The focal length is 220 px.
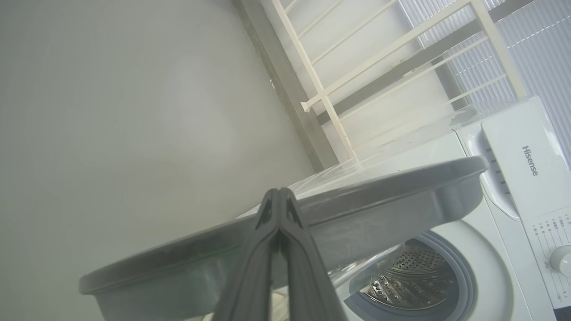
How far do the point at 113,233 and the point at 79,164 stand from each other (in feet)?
0.599

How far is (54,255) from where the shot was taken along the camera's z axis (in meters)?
0.400

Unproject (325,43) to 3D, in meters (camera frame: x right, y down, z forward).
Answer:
(0.211, -0.579, 1.123)

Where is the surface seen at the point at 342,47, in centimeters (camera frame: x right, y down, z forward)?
(29.1, -54.1, 108.9)

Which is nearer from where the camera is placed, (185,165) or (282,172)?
(185,165)

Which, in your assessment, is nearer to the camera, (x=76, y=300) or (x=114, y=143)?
(x=76, y=300)

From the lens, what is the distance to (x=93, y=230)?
0.462 metres

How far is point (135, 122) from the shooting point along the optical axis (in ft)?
2.042

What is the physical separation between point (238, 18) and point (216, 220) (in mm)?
1146

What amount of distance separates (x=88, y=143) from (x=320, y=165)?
904 mm

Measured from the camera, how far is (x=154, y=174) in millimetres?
603

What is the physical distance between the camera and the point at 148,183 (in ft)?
1.916

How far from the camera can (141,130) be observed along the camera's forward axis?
2.055ft

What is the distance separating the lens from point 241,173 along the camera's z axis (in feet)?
2.703

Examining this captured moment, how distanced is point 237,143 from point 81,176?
1.581 ft

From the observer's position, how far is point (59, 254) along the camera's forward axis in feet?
1.330

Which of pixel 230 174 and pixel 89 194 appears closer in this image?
pixel 89 194

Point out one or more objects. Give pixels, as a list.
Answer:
- white railing (401, 44)
